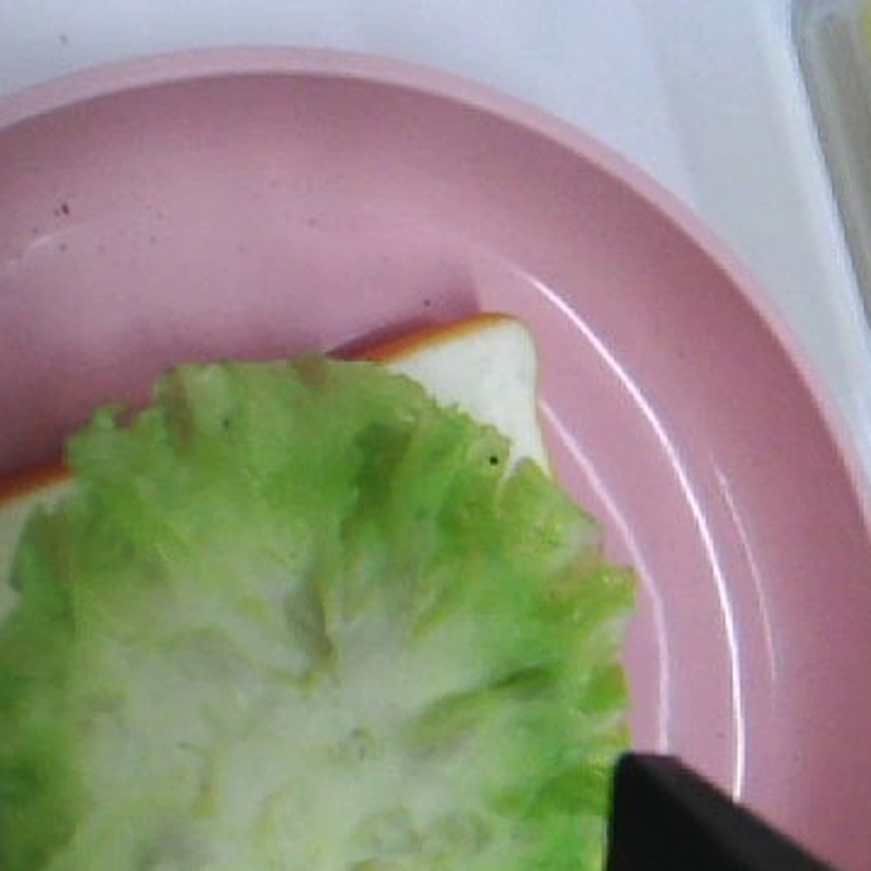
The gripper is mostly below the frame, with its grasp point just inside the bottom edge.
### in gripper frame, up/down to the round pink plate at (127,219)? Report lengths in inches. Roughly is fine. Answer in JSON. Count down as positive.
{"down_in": -2}

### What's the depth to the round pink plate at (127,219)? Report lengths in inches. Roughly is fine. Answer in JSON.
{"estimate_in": 7}

